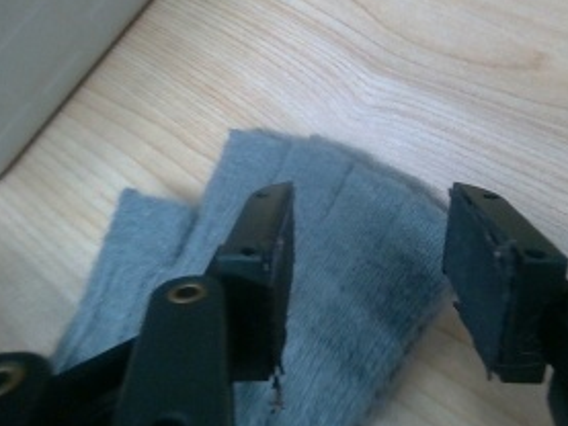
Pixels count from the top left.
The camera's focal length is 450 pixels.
the flat grey knitted glove at 345,263 z-depth = 13 cm
the point at 347,289 distance from lens = 13 cm
farther from viewpoint the point at 322,369 vs the point at 499,306 = the point at 322,369
estimated depth of the point at 9,113 = 20 cm
the point at 417,408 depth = 13 cm
depth at the point at 316,19 = 19 cm
depth to the point at 351,320 = 12 cm
